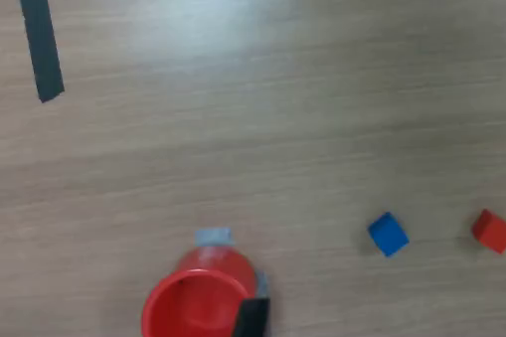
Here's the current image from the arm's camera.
> If a text caption were centered exactly between the small dark blue cube at (388, 233) and the red plastic cup, on which side of the caption would the small dark blue cube at (388, 233) be: left or right?
right
> To decrease the gap between the red cube at (491, 230) and the small dark blue cube at (388, 233) by moving only the red cube at (491, 230), do I sweep it left or right in the image?
left
> If this photo were mirrored horizontally, which would appear on the left, the red cube at (491, 230) or the red plastic cup?
the red cube
> If a horizontal line sweeps down the photo from its top edge, which would it touch first, the red cube at (491, 230) or the red plastic cup?
the red cube
